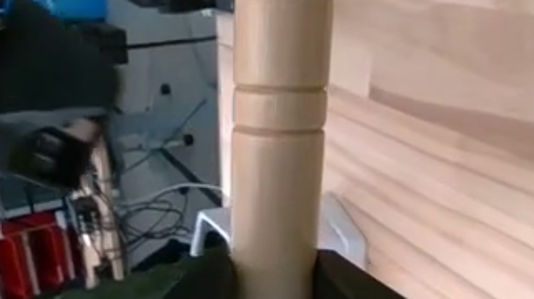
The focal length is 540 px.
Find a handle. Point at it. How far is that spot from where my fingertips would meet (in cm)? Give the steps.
Where the fingertips would meet: pixel (273, 279), depth ≈ 11.0 cm
Handle: pixel (283, 12), depth ≈ 8.6 cm
Forward = object depth − fingertip depth = 8.6 − 11.0 = -2.4 cm
Right of the fingertips ≈ -0.1 cm
Down from the fingertips ≈ -4.7 cm
Distance = √(forward² + right² + down²) = √((-2.4)² + (-0.1)² + (-4.7)²) = 5.3 cm
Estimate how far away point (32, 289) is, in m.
5.213
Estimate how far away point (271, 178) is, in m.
0.093
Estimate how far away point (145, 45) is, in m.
3.389
